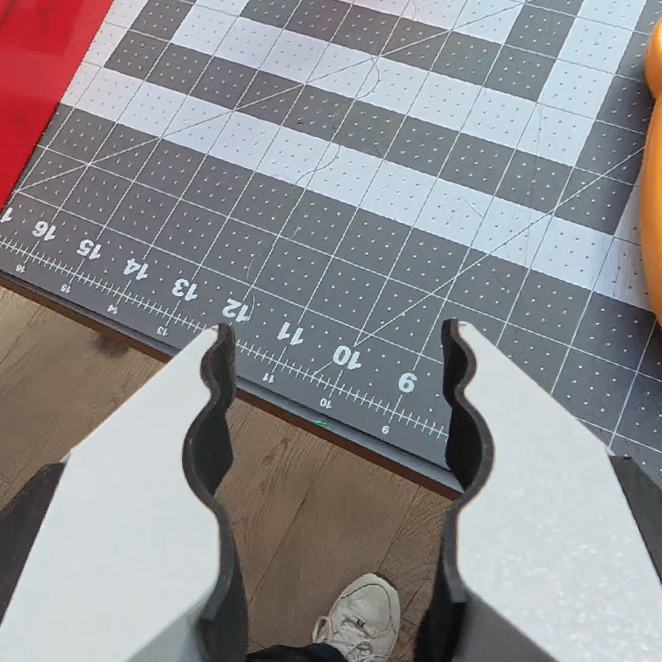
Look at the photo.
Find the real distance, not the image one, between point <41, 131> and point <368, 358>.
(A) 20 cm
(B) 12 cm
(C) 7 cm
Answer: (A) 20 cm
Is point <139, 398> less than 20 cm out from the lens?
(A) Yes
(B) No
Answer: (A) Yes
Which object lies further away from the lens, point <617, 127> or point <41, 131>?
(A) point <617, 127>
(B) point <41, 131>
Answer: (B) point <41, 131>
Can you tell how far point <156, 185> is from the camera?
(A) 7 cm
(B) 4 cm
(C) 14 cm
(D) 28 cm
Answer: (D) 28 cm
